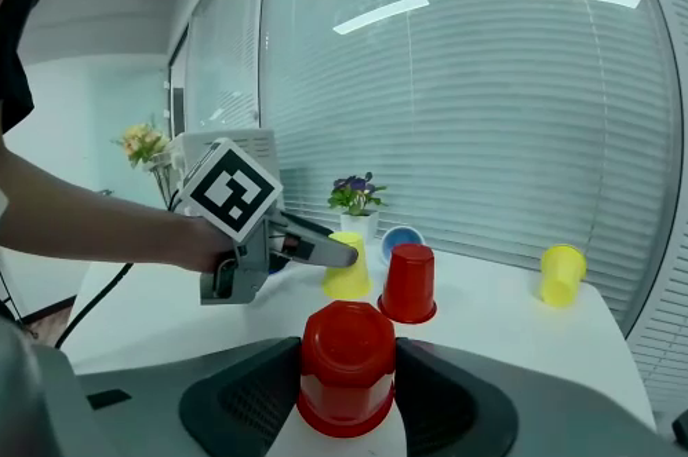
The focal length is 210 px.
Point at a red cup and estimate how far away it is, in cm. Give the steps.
Position in the image: (408, 292)
Edge pixels: (386, 283), (433, 283)
Apparent size = 433 − 386 = 47 px
True size ≈ 5.2 cm
Distance = focal length × true size / apparent size = 210 × 5.2 / 47 = 23.2 cm
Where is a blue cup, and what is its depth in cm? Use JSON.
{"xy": [403, 234], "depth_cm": 33.7}
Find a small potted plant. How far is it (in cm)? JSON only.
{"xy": [353, 192], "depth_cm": 40.4}
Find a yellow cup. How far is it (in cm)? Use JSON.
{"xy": [344, 282], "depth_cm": 26.6}
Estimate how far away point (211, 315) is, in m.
0.236
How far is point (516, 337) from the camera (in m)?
0.176
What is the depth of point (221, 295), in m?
0.198
